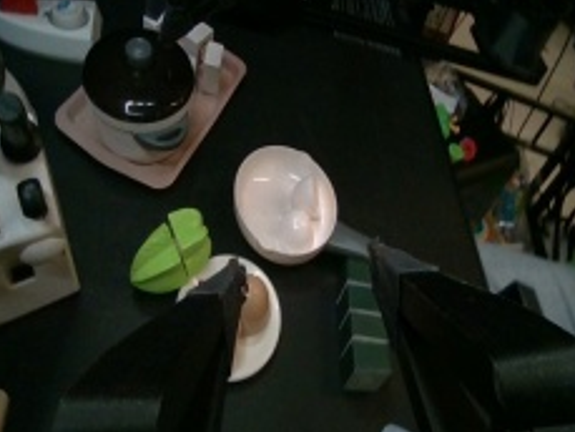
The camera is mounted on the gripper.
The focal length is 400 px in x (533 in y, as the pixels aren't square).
Distance of the pot lid at 129,76 from the lens (millimeters)? No need to be exact.

379

If I'm looking through this camera, how far away is the pinkish tray at 74,116 (millimeters)? No need to be exact.

423

Can you estimate how wide the pot lid at 129,76 actually is (millimeters)? No need to be exact.

103

Give an estimate of the distance between the pot lid at 129,76 and the pinkish tray at 74,116. [millimeters] No need to be exact.

93

